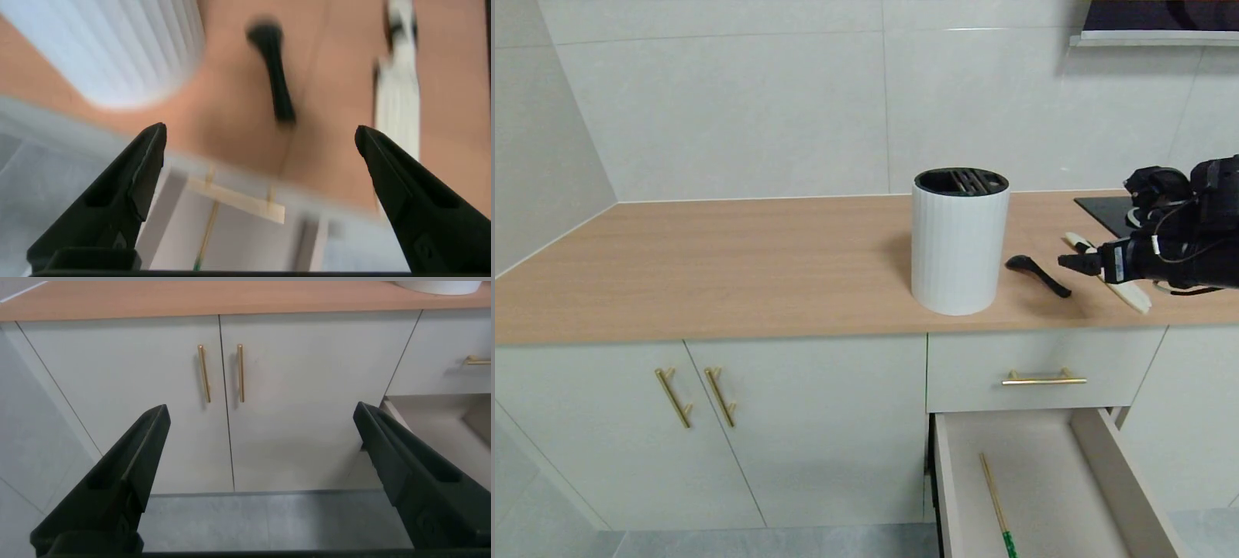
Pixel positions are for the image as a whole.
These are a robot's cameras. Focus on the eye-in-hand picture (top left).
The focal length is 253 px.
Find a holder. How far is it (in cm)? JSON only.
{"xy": [130, 46], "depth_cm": 21.5}
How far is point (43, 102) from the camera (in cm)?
29.7
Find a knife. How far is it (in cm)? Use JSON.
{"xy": [399, 85], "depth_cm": 32.1}
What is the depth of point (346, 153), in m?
0.284
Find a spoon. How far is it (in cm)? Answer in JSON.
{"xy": [272, 69], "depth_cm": 31.0}
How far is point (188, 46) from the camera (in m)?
0.274
